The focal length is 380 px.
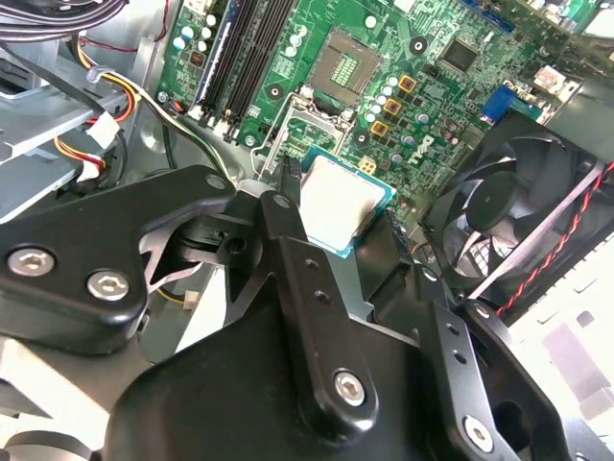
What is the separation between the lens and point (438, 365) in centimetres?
8.0

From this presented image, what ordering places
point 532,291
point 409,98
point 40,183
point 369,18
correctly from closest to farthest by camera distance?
1. point 532,291
2. point 40,183
3. point 369,18
4. point 409,98

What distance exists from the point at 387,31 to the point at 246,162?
147mm

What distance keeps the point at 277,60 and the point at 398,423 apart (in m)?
0.258

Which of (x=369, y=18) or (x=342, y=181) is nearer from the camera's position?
(x=342, y=181)

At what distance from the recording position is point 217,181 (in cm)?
10.7

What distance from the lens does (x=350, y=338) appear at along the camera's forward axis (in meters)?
0.073

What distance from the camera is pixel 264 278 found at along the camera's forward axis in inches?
3.63

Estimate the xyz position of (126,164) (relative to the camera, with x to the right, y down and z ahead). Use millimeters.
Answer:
(-156, -55, 326)

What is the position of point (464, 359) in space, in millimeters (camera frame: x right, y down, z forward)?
(36, 29, 85)

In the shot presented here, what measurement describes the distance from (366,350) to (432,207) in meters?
0.201

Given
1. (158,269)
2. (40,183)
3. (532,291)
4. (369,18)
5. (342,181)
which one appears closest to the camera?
(158,269)

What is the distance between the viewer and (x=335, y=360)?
0.216 feet

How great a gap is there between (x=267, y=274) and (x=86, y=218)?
4.0 cm

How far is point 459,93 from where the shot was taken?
0.278 m

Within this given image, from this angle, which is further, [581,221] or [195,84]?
[195,84]

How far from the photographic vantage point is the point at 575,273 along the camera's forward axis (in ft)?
0.544

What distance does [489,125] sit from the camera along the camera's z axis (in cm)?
28.6

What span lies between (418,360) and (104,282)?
68mm

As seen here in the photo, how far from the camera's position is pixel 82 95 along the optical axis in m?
0.223

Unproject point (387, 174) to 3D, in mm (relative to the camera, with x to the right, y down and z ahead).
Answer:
(67, -45, 313)

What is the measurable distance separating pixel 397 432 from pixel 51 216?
0.247 feet

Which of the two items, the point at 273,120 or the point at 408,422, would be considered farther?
the point at 273,120
